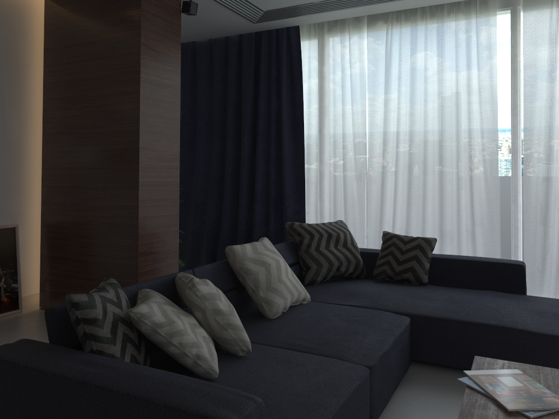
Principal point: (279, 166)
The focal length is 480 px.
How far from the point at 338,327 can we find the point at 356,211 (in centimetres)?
213

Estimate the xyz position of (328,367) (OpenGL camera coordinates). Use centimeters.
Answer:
(20, -82, -197)

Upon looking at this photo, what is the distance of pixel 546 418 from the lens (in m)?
1.49

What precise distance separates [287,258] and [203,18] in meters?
2.41

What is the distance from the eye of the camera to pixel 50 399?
142 cm

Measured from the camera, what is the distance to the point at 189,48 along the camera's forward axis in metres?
5.28

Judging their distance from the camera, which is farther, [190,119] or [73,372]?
[190,119]

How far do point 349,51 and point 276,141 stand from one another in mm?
1123

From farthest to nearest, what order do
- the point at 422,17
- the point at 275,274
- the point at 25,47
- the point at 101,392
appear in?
the point at 422,17
the point at 25,47
the point at 275,274
the point at 101,392

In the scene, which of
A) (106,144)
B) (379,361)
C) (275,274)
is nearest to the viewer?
(379,361)

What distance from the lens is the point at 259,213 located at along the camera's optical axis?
4.84 meters

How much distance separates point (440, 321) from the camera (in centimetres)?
270

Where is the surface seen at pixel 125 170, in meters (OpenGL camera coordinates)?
(-1.12, -0.03, -3.51)

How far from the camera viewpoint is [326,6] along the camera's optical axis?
4134 millimetres

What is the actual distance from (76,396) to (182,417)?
0.38 m

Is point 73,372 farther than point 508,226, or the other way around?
point 508,226

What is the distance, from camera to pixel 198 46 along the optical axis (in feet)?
17.1

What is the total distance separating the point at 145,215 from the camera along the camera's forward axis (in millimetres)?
3506

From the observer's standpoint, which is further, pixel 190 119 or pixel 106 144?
pixel 190 119

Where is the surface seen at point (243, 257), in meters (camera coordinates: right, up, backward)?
(-0.20, -0.50, -2.68)

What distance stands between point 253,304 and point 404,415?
3.46 feet

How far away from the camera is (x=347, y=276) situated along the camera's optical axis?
3.62 m

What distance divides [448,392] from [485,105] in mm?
2443
